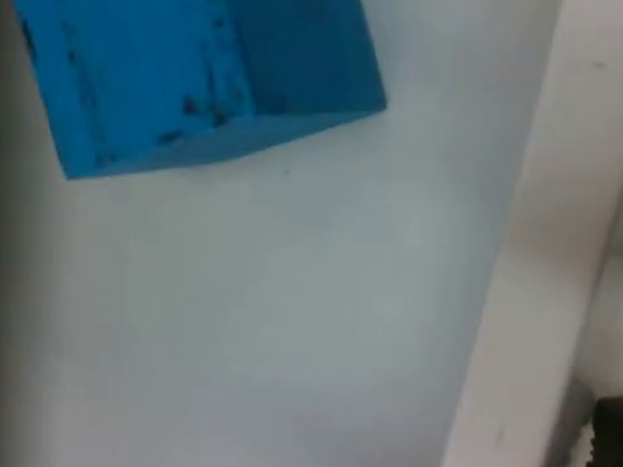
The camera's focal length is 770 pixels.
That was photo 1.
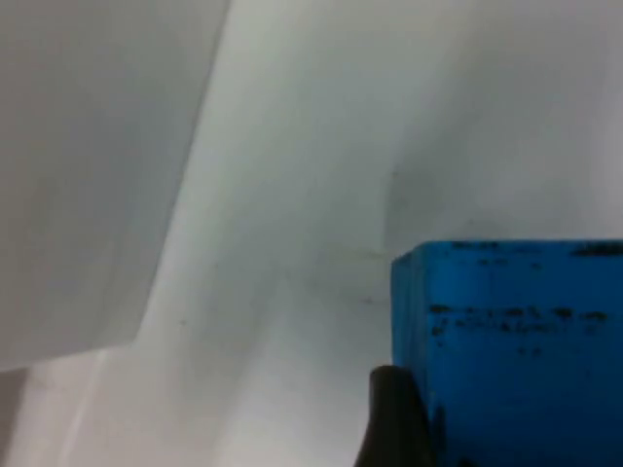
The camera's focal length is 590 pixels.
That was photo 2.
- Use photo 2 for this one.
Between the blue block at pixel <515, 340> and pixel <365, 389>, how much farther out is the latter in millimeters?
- Something like 79 millimetres.
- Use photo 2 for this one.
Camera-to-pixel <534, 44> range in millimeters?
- Looks like 184 millimetres.
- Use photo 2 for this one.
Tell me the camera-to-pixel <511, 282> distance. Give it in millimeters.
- I'd say 97 millimetres.
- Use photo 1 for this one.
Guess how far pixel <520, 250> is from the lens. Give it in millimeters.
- Roughly 97 millimetres.
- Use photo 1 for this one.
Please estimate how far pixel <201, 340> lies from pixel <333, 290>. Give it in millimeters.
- 49 millimetres
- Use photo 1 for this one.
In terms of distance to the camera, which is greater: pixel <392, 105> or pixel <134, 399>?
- Probably pixel <134, 399>.
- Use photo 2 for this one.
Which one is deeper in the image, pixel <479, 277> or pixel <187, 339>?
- Pixel <187, 339> is more distant.
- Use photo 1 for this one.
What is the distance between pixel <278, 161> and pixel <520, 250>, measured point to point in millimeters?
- Roughly 110 millimetres.
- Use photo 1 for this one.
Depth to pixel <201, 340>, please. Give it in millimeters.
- Approximately 223 millimetres.
